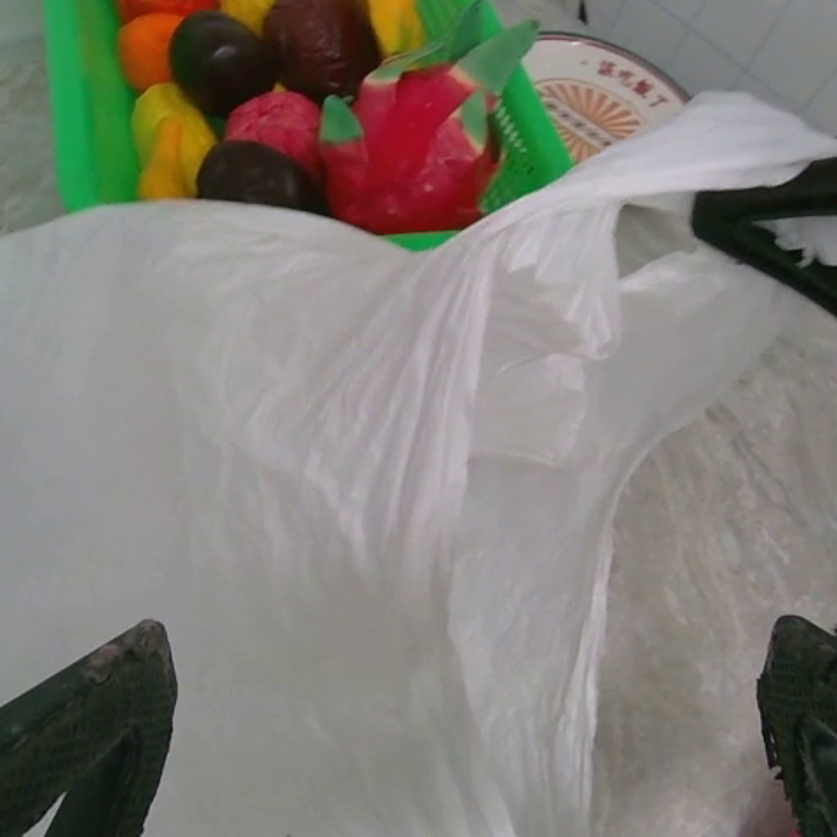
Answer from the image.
For pointing straight at the red fruit @ (279, 121), is the needed shift up or down in the camera frame? up
Say whether the arm needs to shift left or right to align with the red fruit @ (279, 121). left
How far left or right, up or down, and forward or back must the fingertips move to reach the basket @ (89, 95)? left by 19.3 centimeters; up by 6.2 centimeters; forward by 31.8 centimeters
left or right for the dark fruit @ (222, 61) left
How far does the TCP still need to travel forward to reach the level of the dark fruit @ (222, 61)? 38.5 centimeters
Along the line the hand is pointing, how far ahead of the fingertips does the red fruit @ (279, 121) lie? 35.4 centimeters
